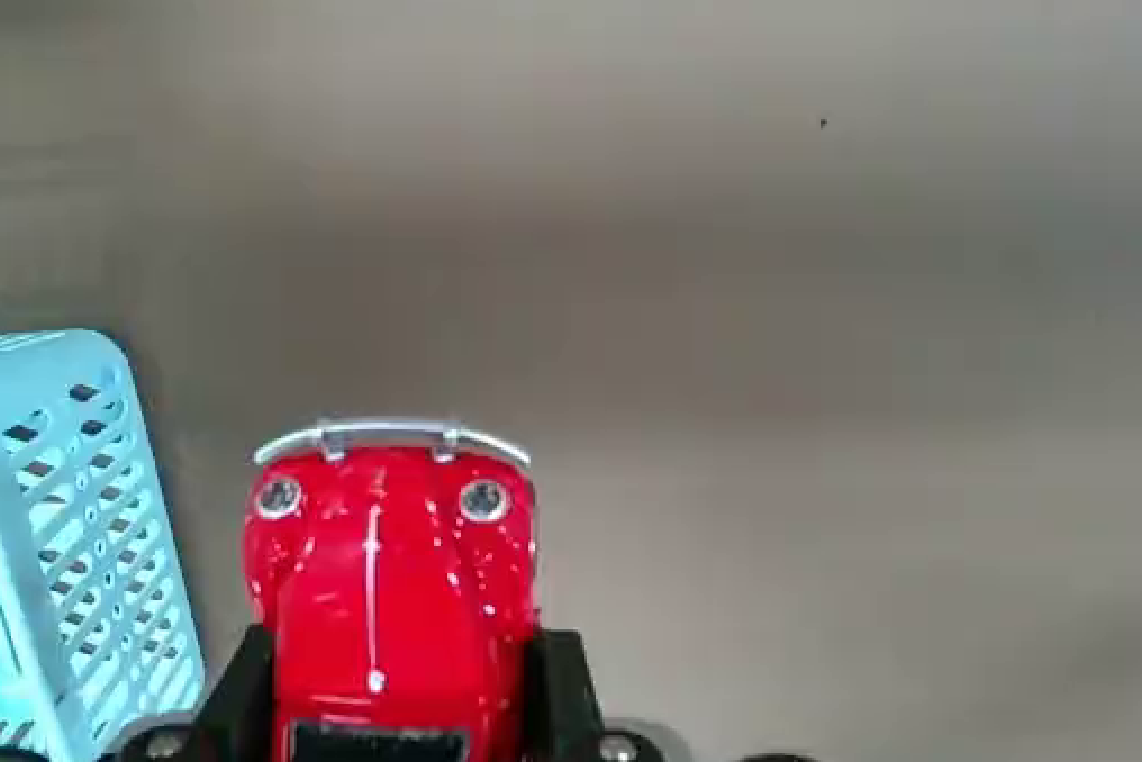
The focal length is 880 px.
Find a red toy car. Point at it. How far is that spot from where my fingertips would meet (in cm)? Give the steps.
Where the fingertips would meet: pixel (418, 670), depth ≈ 15.6 cm
Red toy car: pixel (387, 527), depth ≈ 13.0 cm
Ahead = object depth − fingertip depth = 13.0 − 15.6 = -2.6 cm
Right of the fingertips ≈ -0.3 cm
Down from the fingertips ≈ -3.0 cm
Straight-line distance = √(ahead² + right² + down²) = √((-2.6)² + (-0.3)² + (-3.0)²) = 4.0 cm
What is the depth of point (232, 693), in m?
0.124
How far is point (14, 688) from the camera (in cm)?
57.2
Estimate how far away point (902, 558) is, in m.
0.481
